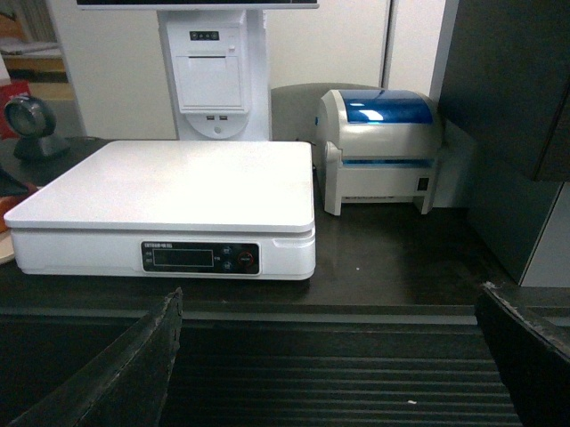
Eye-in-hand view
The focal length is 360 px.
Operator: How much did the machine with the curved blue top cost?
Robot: I can't tell what it cost just from looking at it.
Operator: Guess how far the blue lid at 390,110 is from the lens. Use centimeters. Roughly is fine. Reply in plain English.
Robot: The distance between the lens and the blue lid at 390,110 is 52 centimetres.
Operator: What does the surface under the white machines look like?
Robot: It is a dark, shiny counter.
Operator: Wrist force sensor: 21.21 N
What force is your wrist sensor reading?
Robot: My wrist force sensor reads 21.21 N.
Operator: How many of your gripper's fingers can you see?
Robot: I can see two of my gripper's fingers, one on each side.
